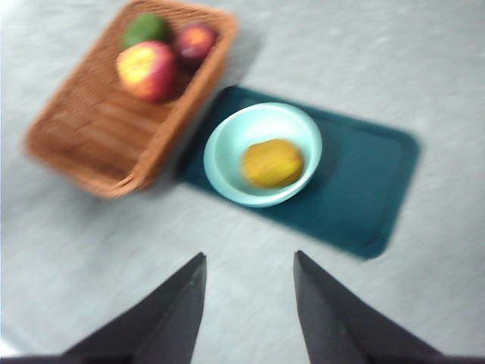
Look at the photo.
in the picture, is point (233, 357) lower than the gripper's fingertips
yes
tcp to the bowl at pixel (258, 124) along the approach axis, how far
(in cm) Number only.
30.1
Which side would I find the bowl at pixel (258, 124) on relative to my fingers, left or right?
right
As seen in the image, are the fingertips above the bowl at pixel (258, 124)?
no
